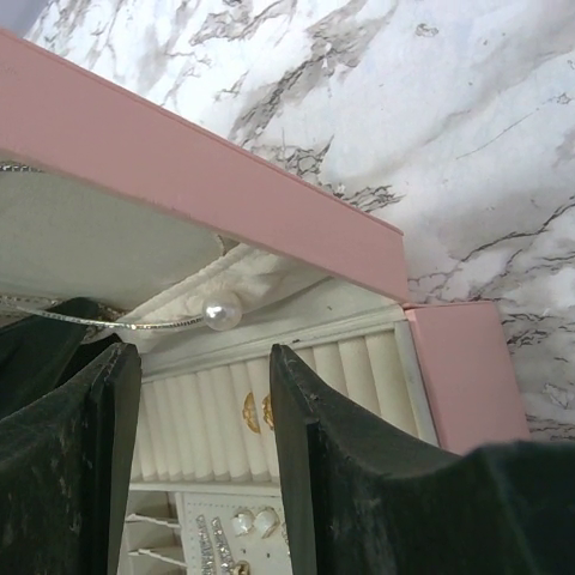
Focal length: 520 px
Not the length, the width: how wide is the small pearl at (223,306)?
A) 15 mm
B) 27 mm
A
